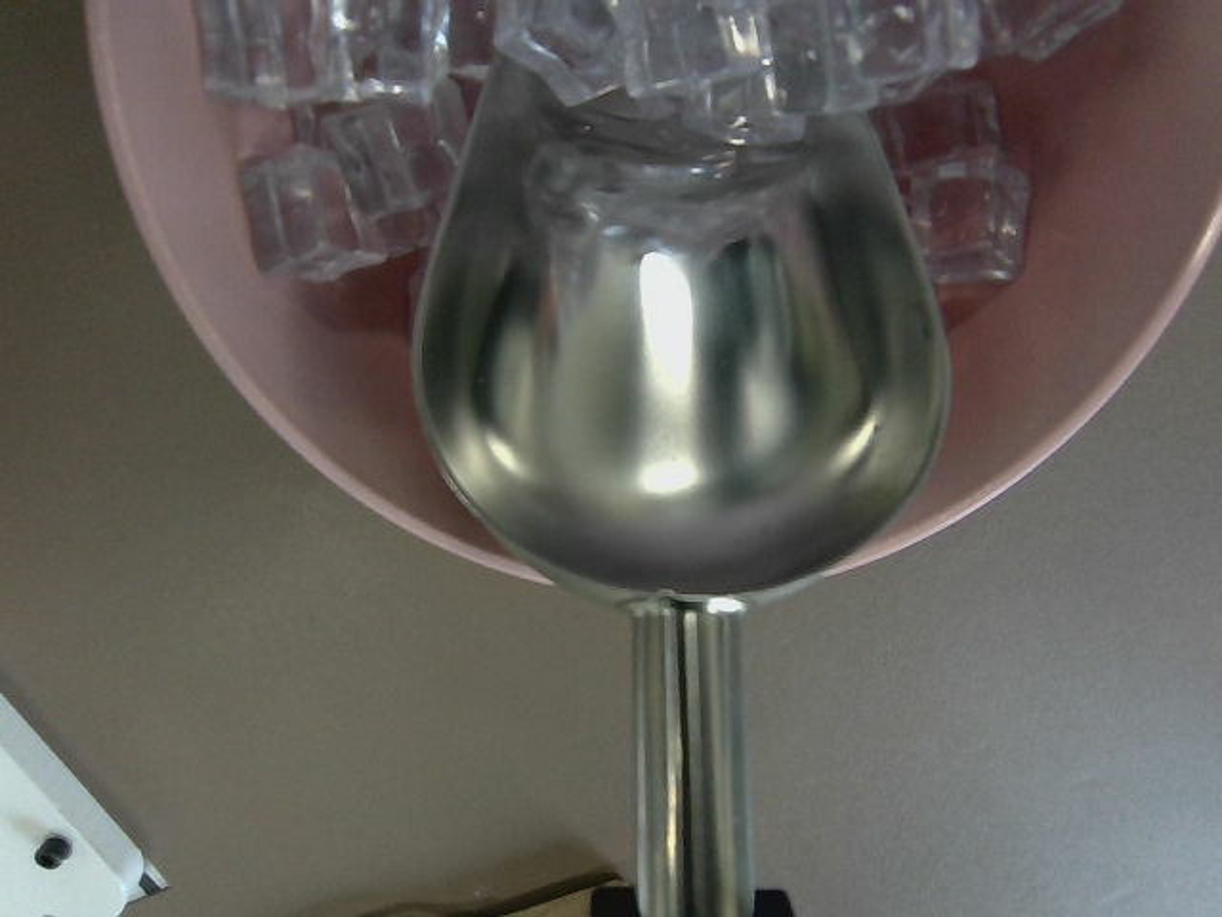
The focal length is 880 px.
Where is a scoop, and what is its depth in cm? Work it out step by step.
Pixel: (684, 377)
Endpoints: (441, 467), (869, 534)
Apparent size = √((869 - 441)² + (534 - 467)²) = 433 px
True size ≈ 7.2 cm
Distance = focal length · true size / apparent size = 880 · 7.2 / 433 = 14.6 cm
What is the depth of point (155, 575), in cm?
30.0
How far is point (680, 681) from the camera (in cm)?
13.8
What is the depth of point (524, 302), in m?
0.155
